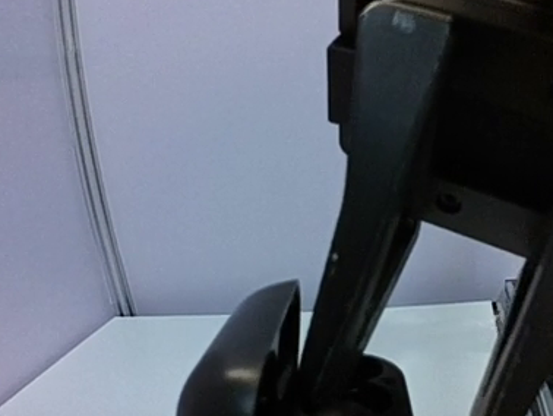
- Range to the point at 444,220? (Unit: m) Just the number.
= 0.135
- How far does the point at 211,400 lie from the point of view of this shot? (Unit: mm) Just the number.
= 65
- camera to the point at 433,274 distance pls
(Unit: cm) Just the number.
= 77.7
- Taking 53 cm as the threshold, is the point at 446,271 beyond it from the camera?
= yes
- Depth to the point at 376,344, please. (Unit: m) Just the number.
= 0.655
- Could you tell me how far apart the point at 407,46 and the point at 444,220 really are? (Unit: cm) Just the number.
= 6.0
